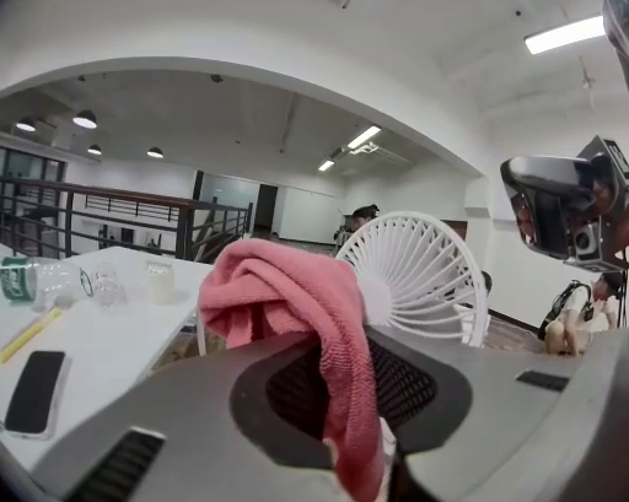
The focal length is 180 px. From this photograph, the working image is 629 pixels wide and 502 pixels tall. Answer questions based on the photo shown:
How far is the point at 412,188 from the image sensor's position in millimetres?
3630

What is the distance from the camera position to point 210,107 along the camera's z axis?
11.387 feet

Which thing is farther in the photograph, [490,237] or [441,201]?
[441,201]

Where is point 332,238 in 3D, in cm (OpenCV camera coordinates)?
(58.7, -40.5, 602.2)

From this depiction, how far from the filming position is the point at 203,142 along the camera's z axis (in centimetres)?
487.3

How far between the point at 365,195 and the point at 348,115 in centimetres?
258.2

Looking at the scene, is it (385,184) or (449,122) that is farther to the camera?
(385,184)

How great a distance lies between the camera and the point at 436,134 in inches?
60.12

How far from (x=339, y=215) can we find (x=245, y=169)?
3.340 m

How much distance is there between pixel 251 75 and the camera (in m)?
1.134

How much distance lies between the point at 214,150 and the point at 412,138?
18.768 feet

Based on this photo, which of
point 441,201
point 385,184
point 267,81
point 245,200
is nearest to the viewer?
point 267,81

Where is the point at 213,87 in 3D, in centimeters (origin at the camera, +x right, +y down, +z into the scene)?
(-222.8, -322.5, 274.7)

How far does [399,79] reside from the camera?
1.308 metres

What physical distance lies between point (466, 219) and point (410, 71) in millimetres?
2415

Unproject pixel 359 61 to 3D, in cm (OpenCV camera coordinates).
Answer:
(35.9, -180.9, 119.0)

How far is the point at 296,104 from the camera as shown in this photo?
126.94 inches

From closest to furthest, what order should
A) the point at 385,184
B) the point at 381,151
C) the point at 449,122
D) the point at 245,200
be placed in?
the point at 449,122, the point at 381,151, the point at 385,184, the point at 245,200

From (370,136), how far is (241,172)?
4011 millimetres

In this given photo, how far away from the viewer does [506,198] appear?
165.0cm

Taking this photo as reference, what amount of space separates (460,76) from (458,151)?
105.4cm

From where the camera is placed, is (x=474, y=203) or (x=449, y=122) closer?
(x=449, y=122)

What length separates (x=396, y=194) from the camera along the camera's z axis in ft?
13.632
